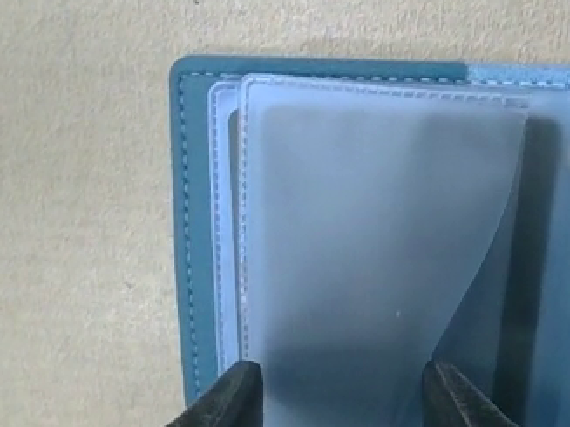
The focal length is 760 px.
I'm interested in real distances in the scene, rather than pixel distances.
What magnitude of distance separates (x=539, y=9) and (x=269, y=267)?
7.0cm

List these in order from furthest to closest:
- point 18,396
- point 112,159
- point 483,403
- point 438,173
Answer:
point 18,396, point 112,159, point 438,173, point 483,403

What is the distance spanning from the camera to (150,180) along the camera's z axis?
167mm

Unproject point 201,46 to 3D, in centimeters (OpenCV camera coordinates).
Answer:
(-1.6, -3.3, 15.6)

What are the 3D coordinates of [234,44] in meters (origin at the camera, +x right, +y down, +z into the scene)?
(-0.009, -0.033, 0.154)

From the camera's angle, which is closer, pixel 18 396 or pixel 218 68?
pixel 218 68

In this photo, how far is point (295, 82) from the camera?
0.146 m

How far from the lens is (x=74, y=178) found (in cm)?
17.3

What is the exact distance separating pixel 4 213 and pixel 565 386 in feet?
0.427

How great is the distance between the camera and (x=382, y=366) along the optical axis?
0.502 ft

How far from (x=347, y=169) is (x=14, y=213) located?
0.082m

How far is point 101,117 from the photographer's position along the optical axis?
6.59 inches

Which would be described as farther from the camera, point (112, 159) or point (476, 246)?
point (112, 159)

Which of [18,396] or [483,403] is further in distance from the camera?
[18,396]

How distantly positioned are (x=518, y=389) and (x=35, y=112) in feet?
0.388

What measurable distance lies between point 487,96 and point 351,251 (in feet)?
0.128

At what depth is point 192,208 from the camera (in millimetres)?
163

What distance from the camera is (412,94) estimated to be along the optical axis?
139mm

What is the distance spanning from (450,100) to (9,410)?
0.447 ft

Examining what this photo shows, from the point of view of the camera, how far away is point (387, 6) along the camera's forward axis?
0.467 feet

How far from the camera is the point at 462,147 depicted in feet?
0.448

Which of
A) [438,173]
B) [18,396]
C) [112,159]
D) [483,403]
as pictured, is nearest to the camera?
[483,403]

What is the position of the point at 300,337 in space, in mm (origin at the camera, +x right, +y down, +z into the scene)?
(3, 26, 157)
